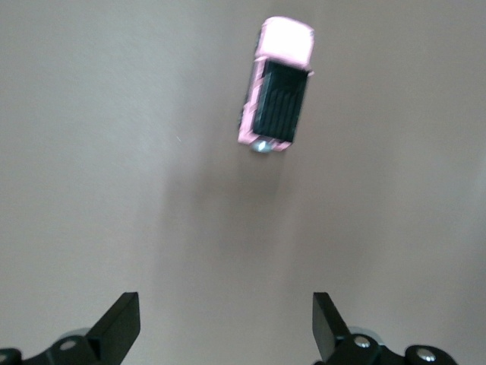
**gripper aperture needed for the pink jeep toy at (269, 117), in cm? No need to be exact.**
It's about 5 cm across.

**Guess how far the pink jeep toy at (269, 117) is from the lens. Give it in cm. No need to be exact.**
Approximately 27 cm.

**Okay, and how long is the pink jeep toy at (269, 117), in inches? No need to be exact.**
5 in end to end.

